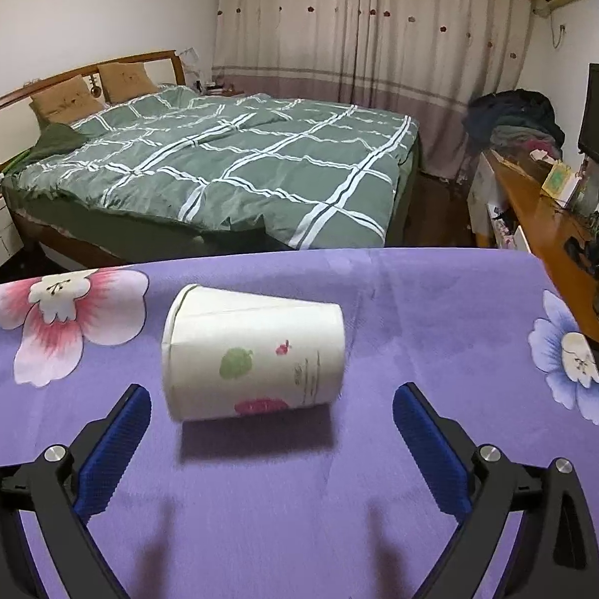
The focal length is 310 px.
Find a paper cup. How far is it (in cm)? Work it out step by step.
Location: (235, 354)
Edge pixels: (162, 353), (344, 348)
Size in the image = √((344 − 162)² + (353 − 348)²) = 182 px
Real size ≈ 8.5 cm
Depth = focal length × real size ÷ size in the image = 310 × 8.5 ÷ 182 = 14.5 cm
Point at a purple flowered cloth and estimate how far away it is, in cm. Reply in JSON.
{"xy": [261, 521], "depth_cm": 12.6}
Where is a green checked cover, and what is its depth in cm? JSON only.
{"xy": [308, 172], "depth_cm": 78.7}
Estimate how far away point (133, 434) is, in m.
0.09
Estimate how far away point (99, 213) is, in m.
0.82
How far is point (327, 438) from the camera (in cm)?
15.8
